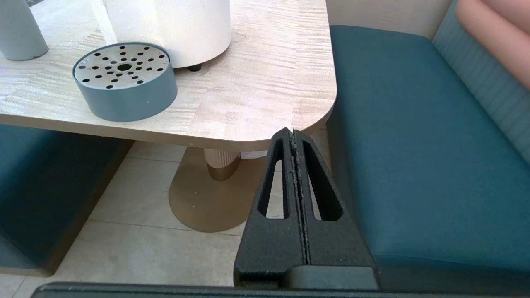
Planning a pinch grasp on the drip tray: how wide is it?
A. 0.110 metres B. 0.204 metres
A.
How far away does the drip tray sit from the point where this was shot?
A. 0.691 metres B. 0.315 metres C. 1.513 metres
B.
